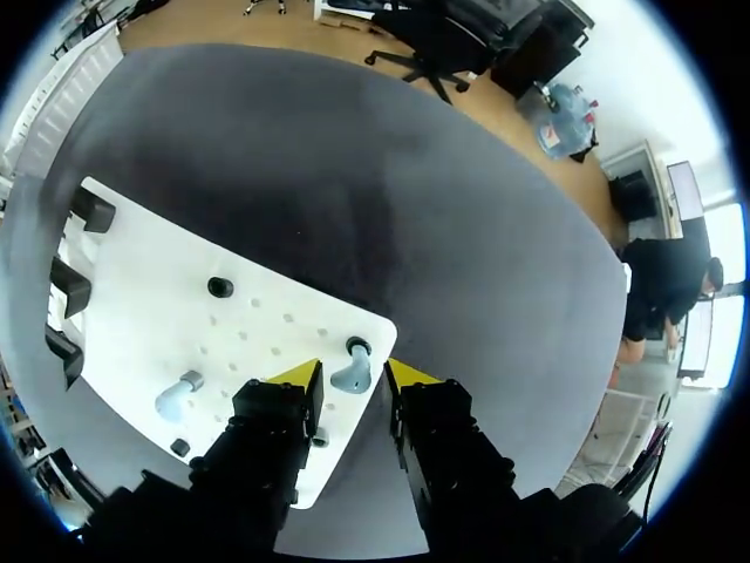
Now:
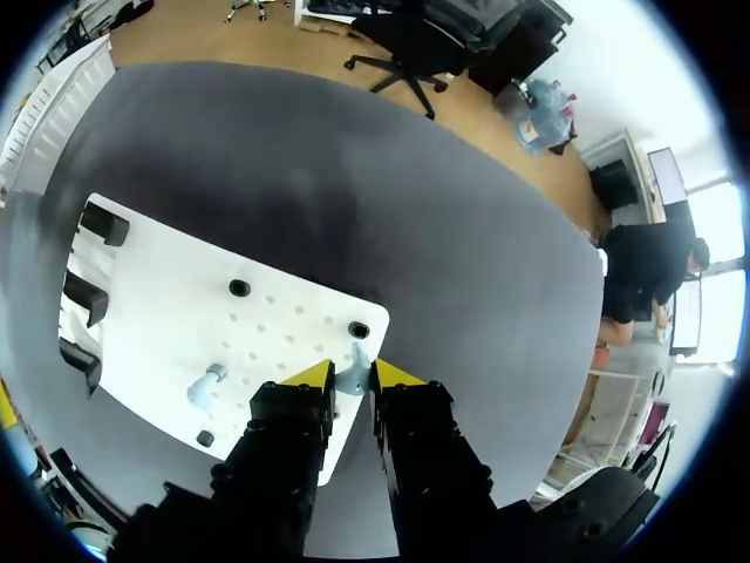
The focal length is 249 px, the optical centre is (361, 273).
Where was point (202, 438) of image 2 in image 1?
[176, 446]
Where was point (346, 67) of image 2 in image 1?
[366, 63]
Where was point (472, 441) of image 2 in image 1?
hidden
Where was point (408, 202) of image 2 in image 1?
[426, 197]
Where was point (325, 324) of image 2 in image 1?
[318, 336]
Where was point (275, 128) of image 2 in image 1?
[278, 109]
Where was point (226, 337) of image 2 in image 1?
[205, 342]
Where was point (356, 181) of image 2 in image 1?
[366, 169]
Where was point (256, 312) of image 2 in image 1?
[238, 317]
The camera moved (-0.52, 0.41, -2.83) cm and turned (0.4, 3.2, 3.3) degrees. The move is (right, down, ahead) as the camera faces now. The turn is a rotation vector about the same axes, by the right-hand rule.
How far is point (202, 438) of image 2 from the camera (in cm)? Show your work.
Match in image 1: (176, 446)
Lens distortion: too large to triangulate
Estimated depth ≈ 12.0 cm
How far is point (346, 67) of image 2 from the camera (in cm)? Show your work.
Match in image 1: (366, 63)
Lens distortion: too large to triangulate
Estimated depth ≈ 103.9 cm
